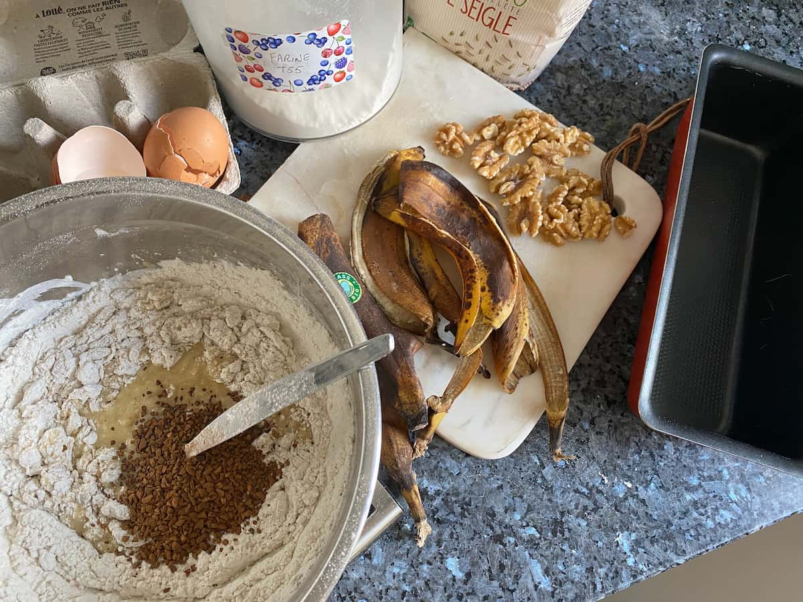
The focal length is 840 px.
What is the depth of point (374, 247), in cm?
49.9
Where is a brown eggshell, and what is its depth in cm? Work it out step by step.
Location: (187, 147)
Edges: (143, 147), (228, 148)
Size in the image = √((228 − 143)² + (148 − 147)²) = 85 px
Physical size ≈ 4.7 cm
Depth = focal length × physical size ÷ size in the image = 840 × 4.7 ÷ 85 = 46.4 cm
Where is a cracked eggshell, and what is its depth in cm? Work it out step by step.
Location: (96, 156)
Edges: (53, 159), (139, 152)
Size in the image = √((139 − 53)² + (159 − 152)²) = 86 px
Physical size ≈ 4.8 cm
Depth = focal length × physical size ÷ size in the image = 840 × 4.8 ÷ 86 = 46.9 cm
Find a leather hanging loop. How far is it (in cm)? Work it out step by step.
Location: (630, 142)
Edges: (602, 199), (685, 97)
Size in the image = √((685 − 602)² + (199 − 97)²) = 132 px
Physical size ≈ 8.3 cm
Depth = focal length × physical size ÷ size in the image = 840 × 8.3 ÷ 132 = 52.8 cm
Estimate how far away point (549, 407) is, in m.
0.491
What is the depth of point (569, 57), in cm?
56.4
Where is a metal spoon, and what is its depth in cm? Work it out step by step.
Location: (286, 393)
Edges: (184, 448), (393, 337)
Size in the image = √((393 − 184)² + (448 − 337)²) = 237 px
Physical size ≈ 11.7 cm
Depth = focal length × physical size ÷ size in the image = 840 × 11.7 ÷ 237 = 41.5 cm
